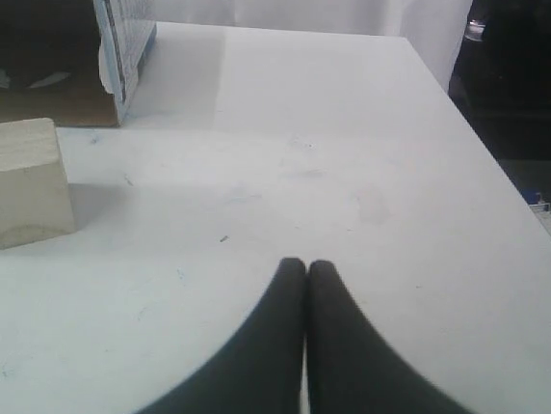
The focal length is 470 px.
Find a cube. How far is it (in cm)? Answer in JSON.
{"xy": [35, 201], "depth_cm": 31.5}
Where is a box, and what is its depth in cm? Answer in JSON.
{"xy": [78, 25], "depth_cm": 38.9}
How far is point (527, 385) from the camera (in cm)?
27.9
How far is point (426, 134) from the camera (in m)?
0.50
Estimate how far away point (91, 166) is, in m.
0.40
